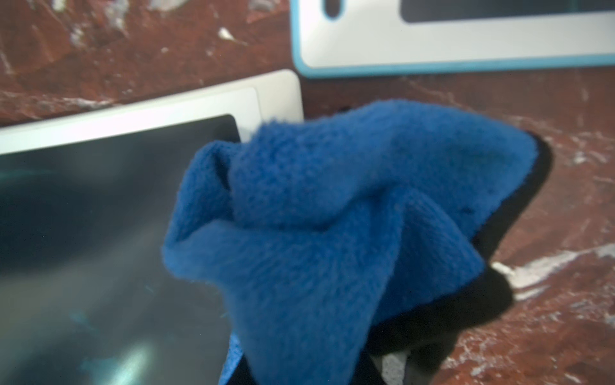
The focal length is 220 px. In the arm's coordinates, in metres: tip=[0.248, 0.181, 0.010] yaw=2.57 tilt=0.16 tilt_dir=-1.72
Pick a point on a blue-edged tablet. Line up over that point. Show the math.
Blue-edged tablet: pixel (432, 49)
Going straight down, the gripper lands at: (304, 303)
Gap right in the image ≈ 0.036 m
Gap up in the image ≈ 0.093 m
Image right, in the arm's axes = (cos(yaw), sin(yaw)) = (cos(2.57), sin(2.57)) = (-0.841, 0.541)
Image up, in the arm's axes = (-sin(yaw), cos(yaw)) = (-0.541, -0.841)
Move = gap right · image right + gap up · image up = 0.036 · (-0.841, 0.541) + 0.093 · (-0.541, -0.841) = (-0.081, -0.059) m
Target = tip + move = (0.248, 0.181) + (-0.081, -0.059) = (0.167, 0.122) m
Length of the move = √((-0.081)² + (-0.059)²) = 0.100 m
Lined up before the move (within 0.02 m)? 0.100 ≥ 0.02, so no
